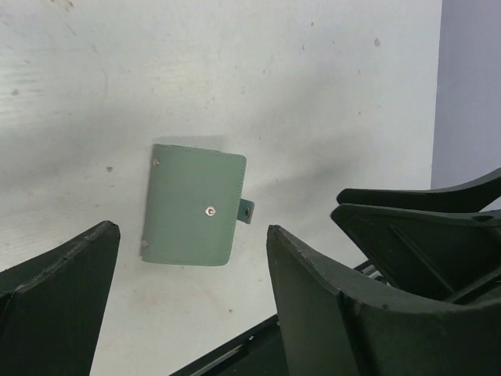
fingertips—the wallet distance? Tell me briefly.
Approximately 5.9 inches.
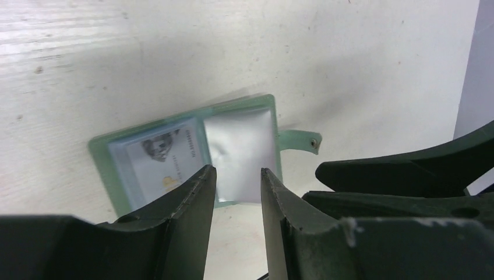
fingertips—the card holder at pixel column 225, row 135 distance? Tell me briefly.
Approximately 3.7 inches.
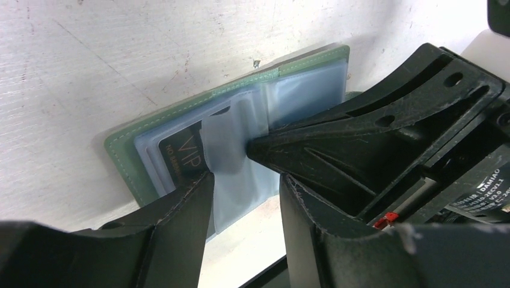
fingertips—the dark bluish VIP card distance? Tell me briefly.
Approximately 1.5 inches.
